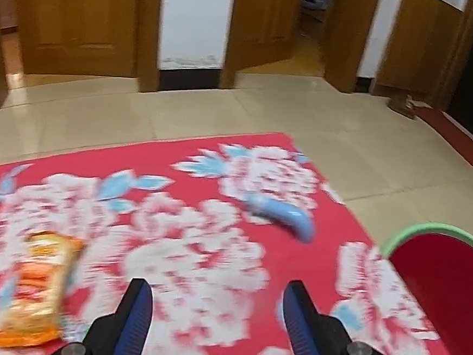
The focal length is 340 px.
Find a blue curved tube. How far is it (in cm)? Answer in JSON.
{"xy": [296, 218], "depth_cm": 29.7}
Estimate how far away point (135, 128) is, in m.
1.437
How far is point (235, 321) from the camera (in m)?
0.235
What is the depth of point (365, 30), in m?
1.835
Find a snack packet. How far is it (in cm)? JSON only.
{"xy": [30, 318], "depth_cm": 19.1}
